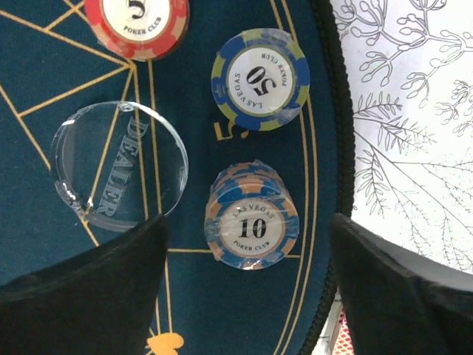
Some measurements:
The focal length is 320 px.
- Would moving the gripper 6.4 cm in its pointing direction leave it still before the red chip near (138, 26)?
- No
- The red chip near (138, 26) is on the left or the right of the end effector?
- Left, that's it.
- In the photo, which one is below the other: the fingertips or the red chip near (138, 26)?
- In the photo, the fingertips are below the red chip near (138, 26).
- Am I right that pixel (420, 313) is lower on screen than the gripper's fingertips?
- Yes.
